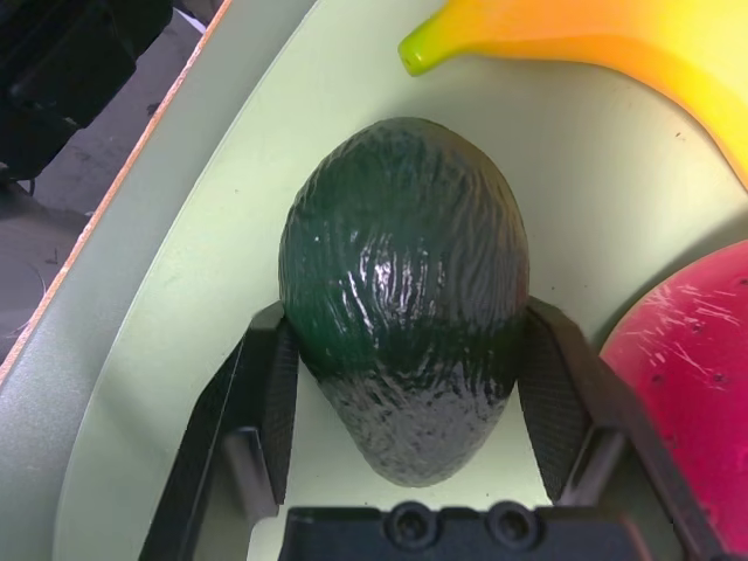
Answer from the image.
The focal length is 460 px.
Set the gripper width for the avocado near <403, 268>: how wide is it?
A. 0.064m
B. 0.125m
A

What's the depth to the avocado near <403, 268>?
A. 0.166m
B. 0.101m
B

